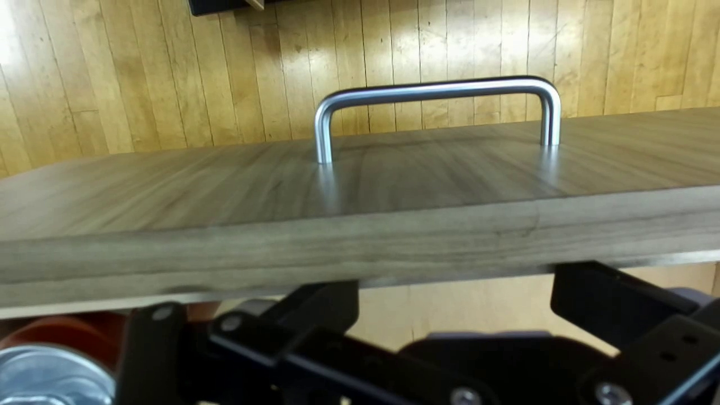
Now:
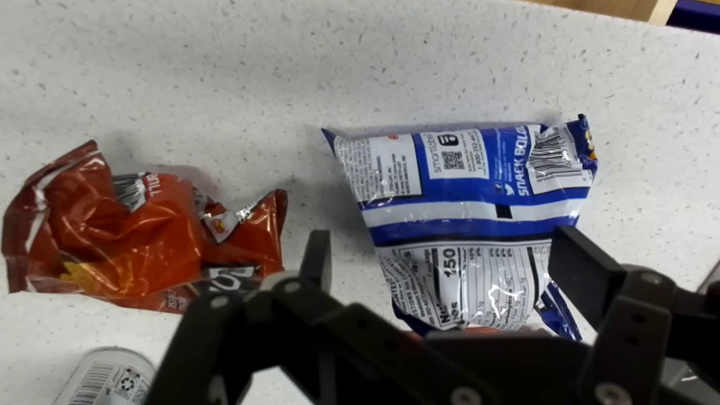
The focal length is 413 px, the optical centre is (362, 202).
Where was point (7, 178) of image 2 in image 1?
out of view
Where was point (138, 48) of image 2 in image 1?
out of view
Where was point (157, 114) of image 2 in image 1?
out of view
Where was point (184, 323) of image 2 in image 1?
on the gripper
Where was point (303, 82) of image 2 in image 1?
out of view
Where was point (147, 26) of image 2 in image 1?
out of view
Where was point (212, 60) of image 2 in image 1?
out of view
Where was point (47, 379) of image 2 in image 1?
out of view
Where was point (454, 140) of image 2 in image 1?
out of view
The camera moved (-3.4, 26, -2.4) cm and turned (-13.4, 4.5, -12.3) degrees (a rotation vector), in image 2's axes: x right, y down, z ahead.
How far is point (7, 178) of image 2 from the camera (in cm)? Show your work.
Match in image 1: out of view, so can't triangulate
Depth by eye ≈ 23.5 cm
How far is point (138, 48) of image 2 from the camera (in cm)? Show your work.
Match in image 1: out of view, so can't triangulate
Depth by eye ≈ 20.2 cm
